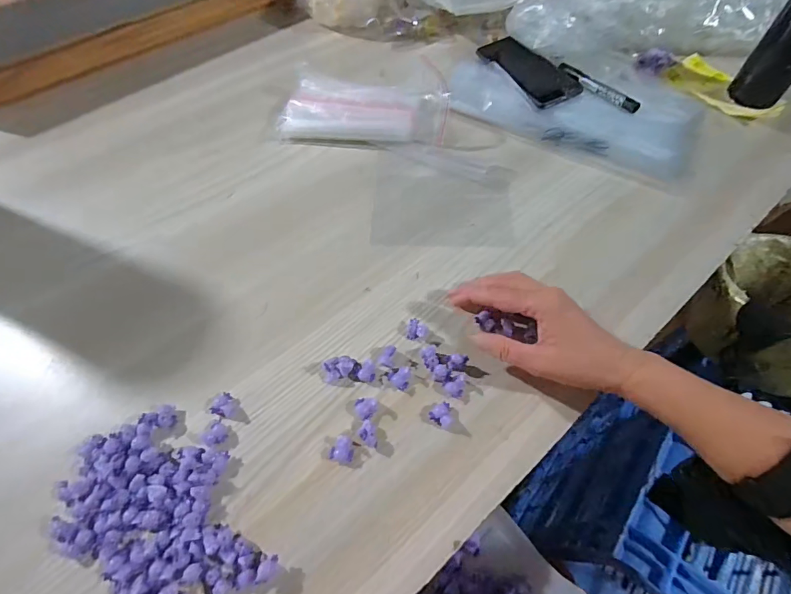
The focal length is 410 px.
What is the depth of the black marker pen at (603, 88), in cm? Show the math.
Edge pixels: (558, 67), (638, 109)
Actual size parallel to the image plane ≈ 12.5 cm
Apparent size = sqrt((638 - 558)^2 + (109 - 67)^2) = 90 px
Distance = focal length * actual size / apparent size = 410 * 12.5 / 90 = 56.9 cm
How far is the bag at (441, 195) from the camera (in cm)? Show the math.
Edge pixels: (373, 199), (510, 199)
Actual size parallel to the image plane ≈ 15.8 cm
Apparent size = 510 - 373 = 137 px
Distance = focal length * actual size / apparent size = 410 * 15.8 / 137 = 47.3 cm
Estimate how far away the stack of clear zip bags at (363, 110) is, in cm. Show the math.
Edge pixels: (283, 108), (445, 116)
Actual size parallel to the image plane ≈ 20.6 cm
Apparent size = sqrt((445 - 283)^2 + (116 - 108)^2) = 162 px
Distance = focal length * actual size / apparent size = 410 * 20.6 / 162 = 52.1 cm
